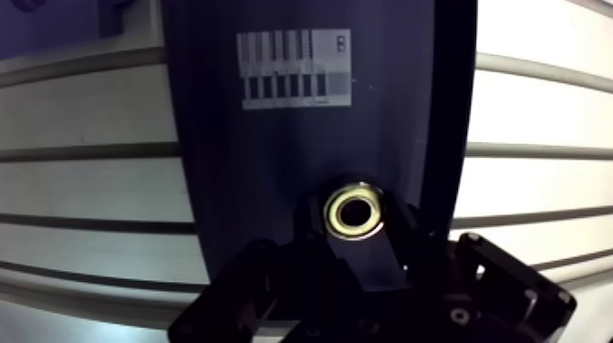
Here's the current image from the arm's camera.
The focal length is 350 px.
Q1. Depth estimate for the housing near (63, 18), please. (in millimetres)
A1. 118 millimetres.

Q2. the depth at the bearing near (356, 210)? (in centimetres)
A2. 18.1 centimetres.

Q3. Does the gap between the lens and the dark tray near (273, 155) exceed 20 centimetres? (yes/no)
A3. No.

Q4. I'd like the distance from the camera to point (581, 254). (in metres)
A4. 0.222 metres.

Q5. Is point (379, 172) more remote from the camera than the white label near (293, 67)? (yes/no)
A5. Yes.

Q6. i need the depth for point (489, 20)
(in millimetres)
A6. 145 millimetres.

